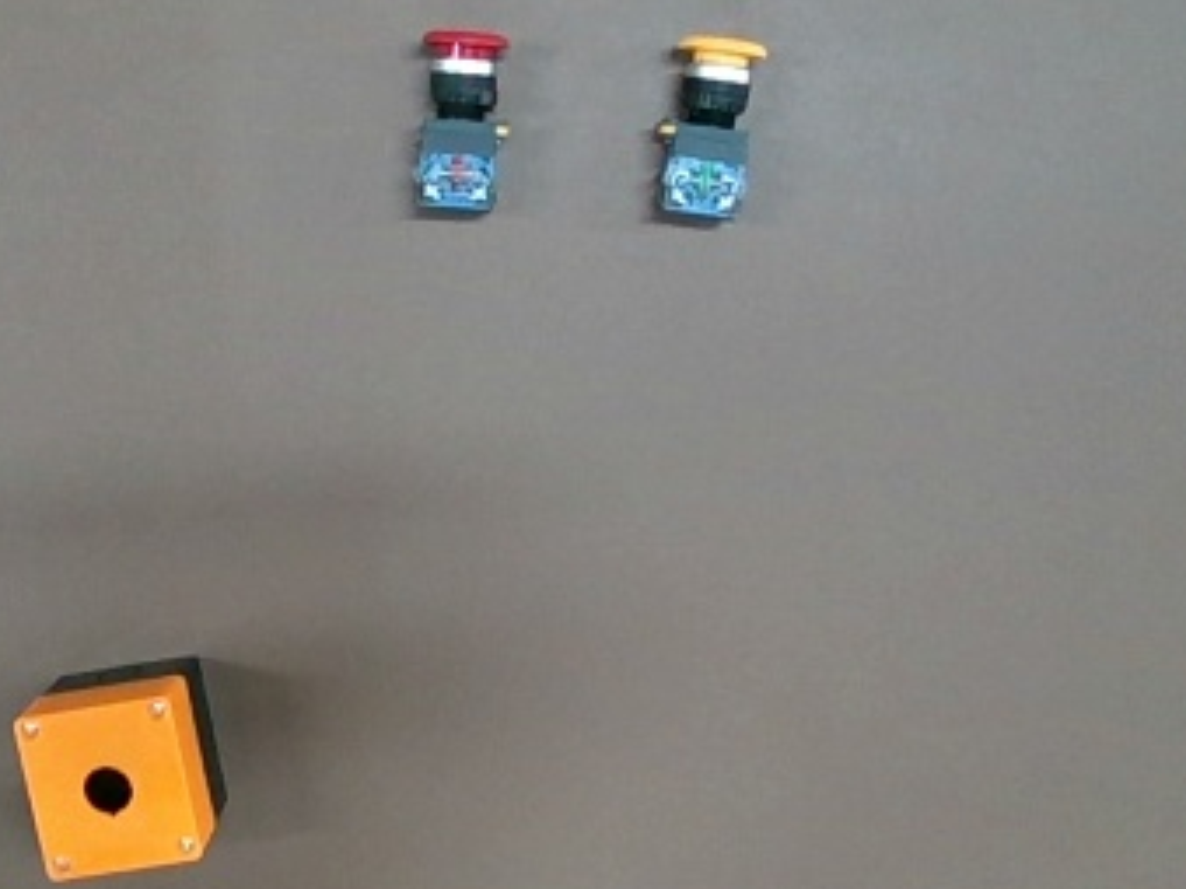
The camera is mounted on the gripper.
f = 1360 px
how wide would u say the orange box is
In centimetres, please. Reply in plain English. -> 8.3 centimeters or so.
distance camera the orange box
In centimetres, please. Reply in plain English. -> Roughly 59.6 centimeters.
